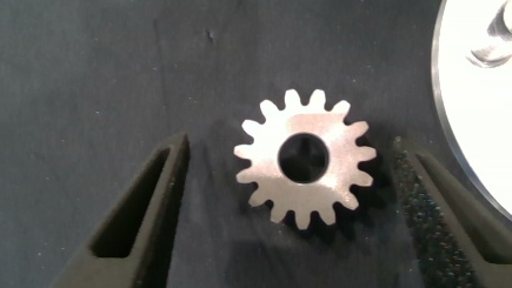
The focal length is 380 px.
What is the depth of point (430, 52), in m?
0.14
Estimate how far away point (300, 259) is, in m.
0.14
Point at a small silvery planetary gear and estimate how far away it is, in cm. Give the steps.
Pixel: (306, 198)
Edge pixels: (246, 159), (371, 159)
Apparent size = 371 − 246 = 125 px
Physical size ≈ 3.7 cm
Distance = focal length × physical size / apparent size = 380 × 3.7 / 125 = 11.2 cm
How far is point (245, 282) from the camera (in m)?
0.14
